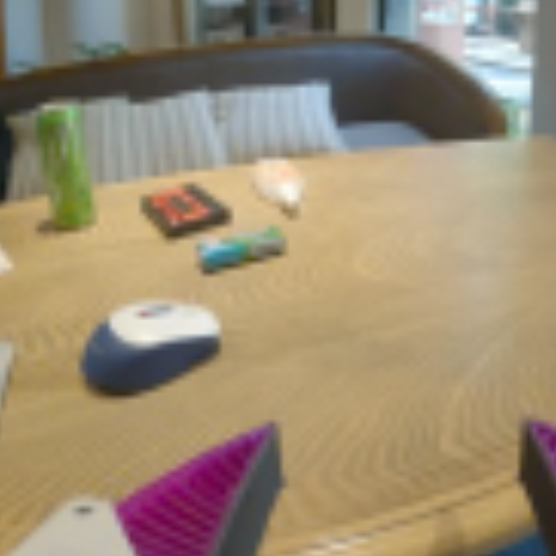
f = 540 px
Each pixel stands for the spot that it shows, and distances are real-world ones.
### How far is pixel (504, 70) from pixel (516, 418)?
~1.854 m

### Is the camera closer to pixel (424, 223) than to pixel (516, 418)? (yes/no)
no

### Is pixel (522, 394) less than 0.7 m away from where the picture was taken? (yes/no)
yes

